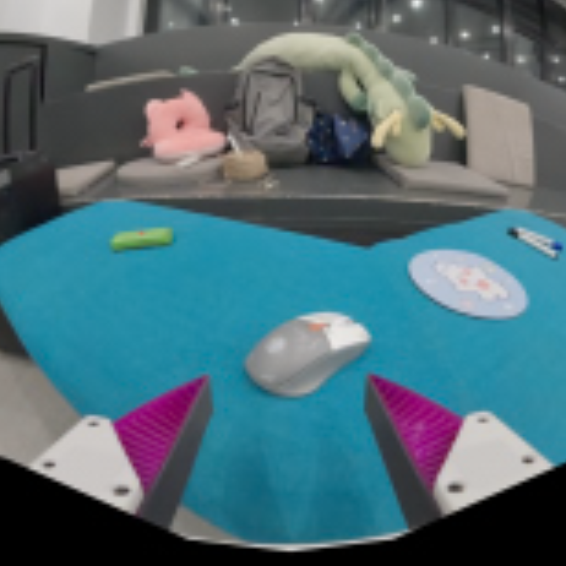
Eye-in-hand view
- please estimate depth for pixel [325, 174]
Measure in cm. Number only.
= 107.0
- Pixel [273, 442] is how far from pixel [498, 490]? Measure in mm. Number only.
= 195
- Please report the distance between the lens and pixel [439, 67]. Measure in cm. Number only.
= 151.7
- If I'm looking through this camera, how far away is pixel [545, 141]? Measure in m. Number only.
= 1.217
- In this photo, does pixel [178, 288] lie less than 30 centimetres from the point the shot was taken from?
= Nope
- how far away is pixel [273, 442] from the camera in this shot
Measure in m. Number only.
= 0.228
